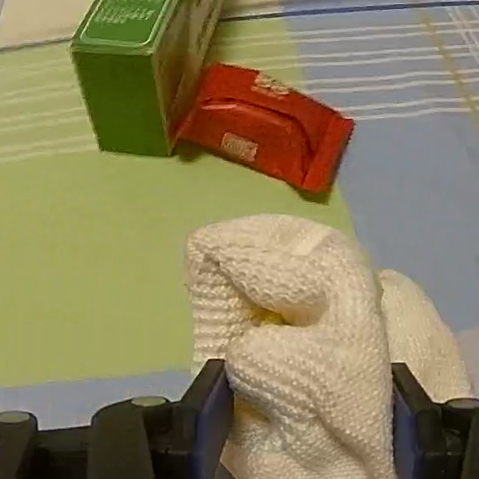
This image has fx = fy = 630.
(1) Suppose a camera move to centre the white knitted cloth at (317, 352) is too large. Which side of centre will the white knitted cloth at (317, 352) end up on, right or left?
Solution: left
(2) If this photo were printed as a transparency, would the white knitted cloth at (317, 352) appear on the left or right when viewed face-up?
Solution: right
